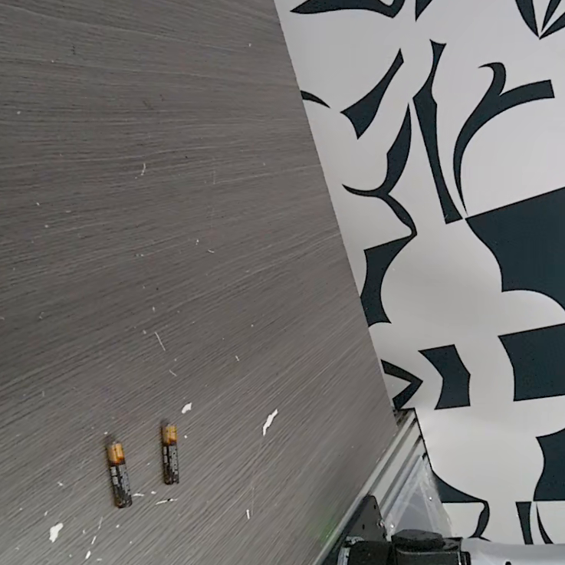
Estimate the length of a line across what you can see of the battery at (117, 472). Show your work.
True span ≈ 4.8 cm
Opposite edges: (111, 436), (124, 507)
Span in the image = √((124 - 111)² + (507 - 436)²) = 72 px
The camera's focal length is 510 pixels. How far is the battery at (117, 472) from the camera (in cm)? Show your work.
Distance from the camera = focal length · true span / span in the image = 510 · 4.8 / 72 = 34.0 cm
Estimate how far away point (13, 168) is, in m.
0.336
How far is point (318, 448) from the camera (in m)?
0.596
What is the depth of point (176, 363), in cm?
43.1
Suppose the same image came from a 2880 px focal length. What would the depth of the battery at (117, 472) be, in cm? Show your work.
Distance from the camera = focal length · true span / span in the image = 2880 · 4.8 / 72 = 192.0 cm
